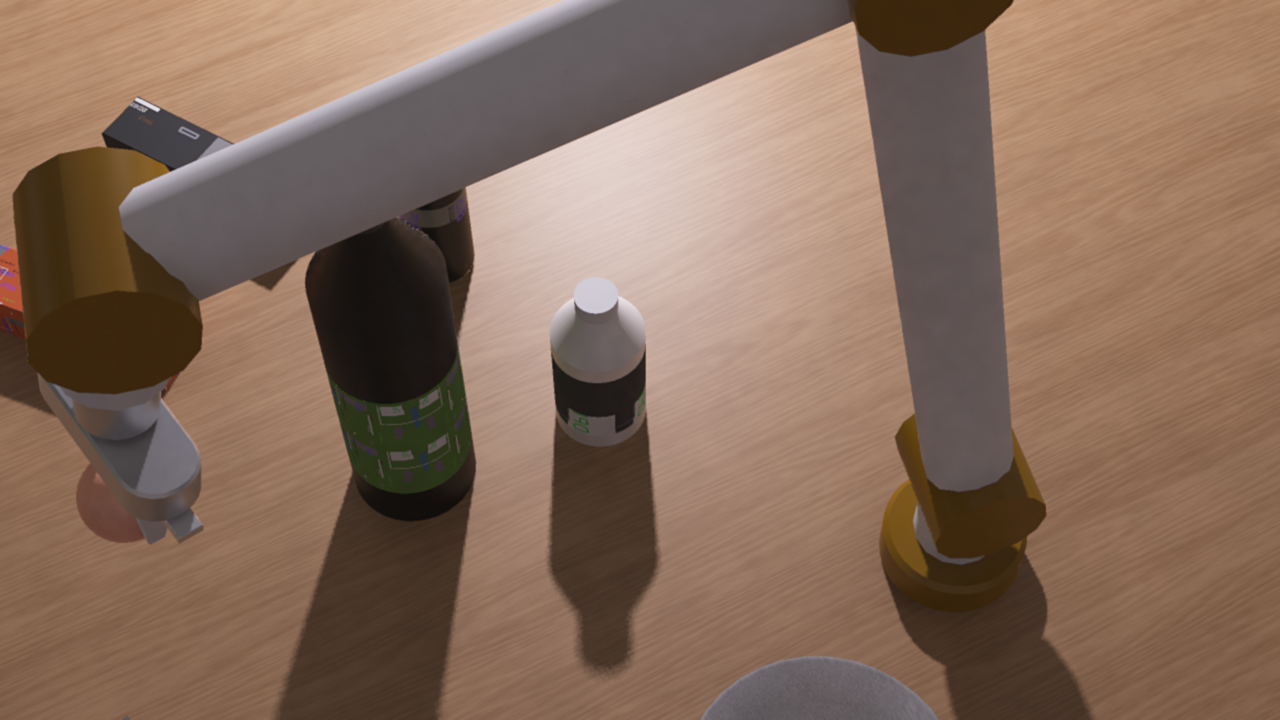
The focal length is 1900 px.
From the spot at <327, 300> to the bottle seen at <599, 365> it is 0.22 meters.
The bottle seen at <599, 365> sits 1.29 meters from the camera.
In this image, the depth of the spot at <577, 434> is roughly 1.37 meters.
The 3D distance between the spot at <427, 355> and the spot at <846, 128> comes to 0.50 meters.
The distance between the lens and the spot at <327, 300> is 1.15 meters.
